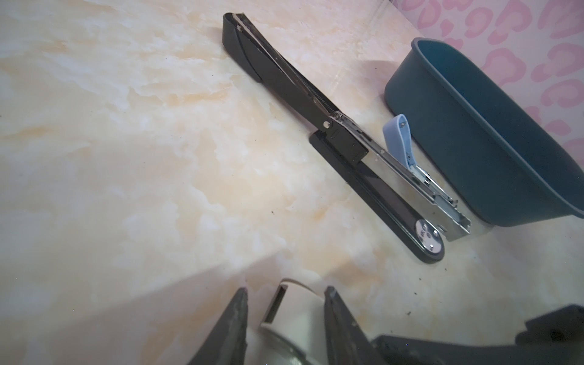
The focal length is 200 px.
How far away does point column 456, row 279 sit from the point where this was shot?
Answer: 18.1 centimeters
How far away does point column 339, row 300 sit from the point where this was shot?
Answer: 8.2 centimeters
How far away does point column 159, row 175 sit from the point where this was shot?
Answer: 12.9 centimeters
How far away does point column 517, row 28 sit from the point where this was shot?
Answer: 47.2 centimeters
